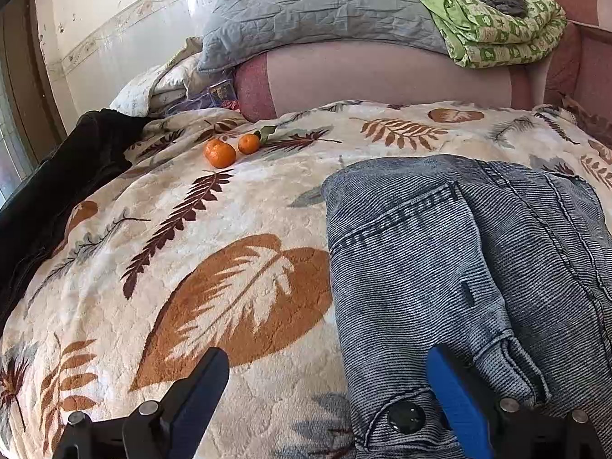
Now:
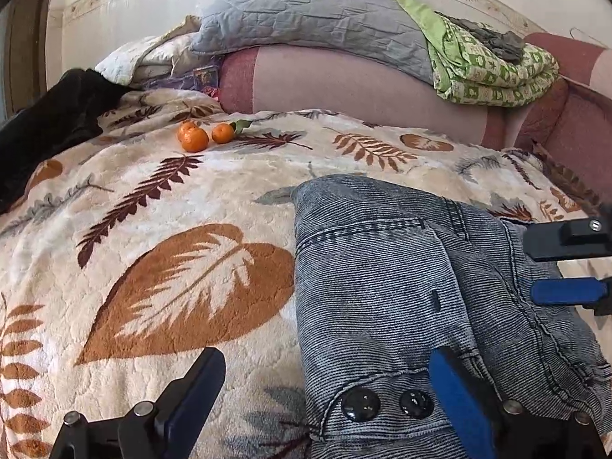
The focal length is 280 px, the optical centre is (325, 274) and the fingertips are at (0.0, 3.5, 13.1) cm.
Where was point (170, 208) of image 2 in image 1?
[207, 227]
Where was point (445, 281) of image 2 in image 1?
[475, 269]
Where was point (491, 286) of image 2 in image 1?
[535, 259]
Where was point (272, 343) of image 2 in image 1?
[318, 350]
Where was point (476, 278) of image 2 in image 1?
[515, 253]
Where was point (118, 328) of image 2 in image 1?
[167, 352]
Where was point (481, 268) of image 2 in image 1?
[520, 241]
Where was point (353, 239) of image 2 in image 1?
[382, 235]
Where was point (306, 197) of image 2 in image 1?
[332, 194]
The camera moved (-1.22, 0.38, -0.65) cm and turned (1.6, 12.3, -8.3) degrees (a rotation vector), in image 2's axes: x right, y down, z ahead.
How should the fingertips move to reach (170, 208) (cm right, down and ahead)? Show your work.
Match in image 1: (207, 227)
Lens distortion: too large to triangulate
Depth ≈ 23.1 cm
Right of the camera ≈ -14.6 cm
Down from the camera ≈ -6.3 cm
From the fingertips = (right, down, depth) - fingertips = (-14.6, -6.3, 23.1) - (0.0, 3.5, 13.1) = (-14.6, -9.8, 10.0) cm
Between the fingers? no
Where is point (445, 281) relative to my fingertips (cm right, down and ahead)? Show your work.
Match in image 1: (475, 269)
Lens distortion: too large to triangulate
Depth ≈ 13.3 cm
Right of the camera ≈ 6.1 cm
Down from the camera ≈ 0.3 cm
From the fingertips = (right, down, depth) - fingertips = (6.1, 0.3, 13.3) - (0.0, 3.5, 13.1) = (6.1, -3.2, 0.2) cm
Between the fingers? no
